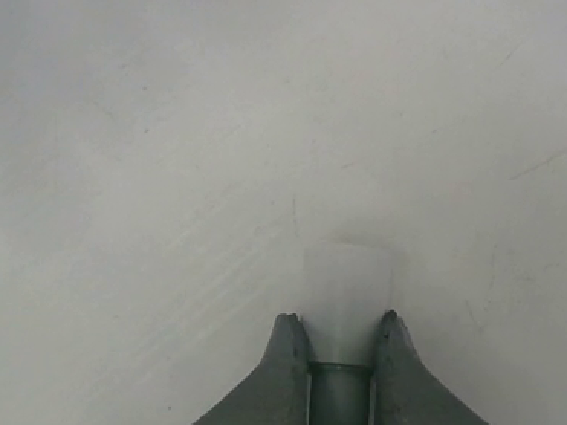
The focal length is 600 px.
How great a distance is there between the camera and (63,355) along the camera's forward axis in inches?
6.24

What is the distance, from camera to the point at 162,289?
162 mm

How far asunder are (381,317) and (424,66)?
0.263 ft

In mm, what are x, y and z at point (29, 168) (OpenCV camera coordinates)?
(-73, -13, 182)

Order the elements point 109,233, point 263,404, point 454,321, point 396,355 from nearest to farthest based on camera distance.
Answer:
point 263,404 → point 396,355 → point 454,321 → point 109,233

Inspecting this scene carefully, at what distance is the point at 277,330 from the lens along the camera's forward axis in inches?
5.29

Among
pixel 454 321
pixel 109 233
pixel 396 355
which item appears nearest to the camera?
pixel 396 355

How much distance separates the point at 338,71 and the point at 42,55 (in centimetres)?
9.4

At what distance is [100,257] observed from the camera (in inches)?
6.62

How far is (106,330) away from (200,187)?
1.84 inches

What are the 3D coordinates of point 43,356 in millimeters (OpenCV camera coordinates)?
(-62, 38, 159)

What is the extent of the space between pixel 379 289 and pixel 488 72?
0.08 m

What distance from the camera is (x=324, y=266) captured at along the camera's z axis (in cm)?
15.2

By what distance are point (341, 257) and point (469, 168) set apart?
0.05 m

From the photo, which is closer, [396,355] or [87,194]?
[396,355]

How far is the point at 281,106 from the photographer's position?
0.18m

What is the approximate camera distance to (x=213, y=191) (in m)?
0.17

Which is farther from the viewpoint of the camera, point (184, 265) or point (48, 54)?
point (48, 54)

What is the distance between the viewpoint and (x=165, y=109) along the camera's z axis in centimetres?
18.4

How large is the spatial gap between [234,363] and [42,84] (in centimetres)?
10.7

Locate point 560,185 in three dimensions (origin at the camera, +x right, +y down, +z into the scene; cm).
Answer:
(7.7, -0.8, 15.8)

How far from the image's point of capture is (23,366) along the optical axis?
0.16 meters

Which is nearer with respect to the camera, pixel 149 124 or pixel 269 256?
pixel 269 256
